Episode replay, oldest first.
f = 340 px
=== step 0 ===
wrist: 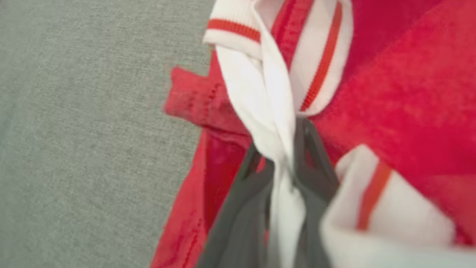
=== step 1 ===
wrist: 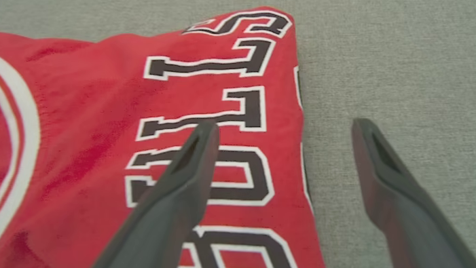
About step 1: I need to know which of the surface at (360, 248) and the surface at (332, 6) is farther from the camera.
The surface at (332, 6)

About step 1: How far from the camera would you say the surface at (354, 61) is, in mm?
Approximately 212 millimetres

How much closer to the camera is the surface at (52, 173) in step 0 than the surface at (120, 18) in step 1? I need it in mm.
71 millimetres

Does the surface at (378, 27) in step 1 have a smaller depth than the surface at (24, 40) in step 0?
Yep

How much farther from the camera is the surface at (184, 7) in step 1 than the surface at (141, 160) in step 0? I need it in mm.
100 millimetres

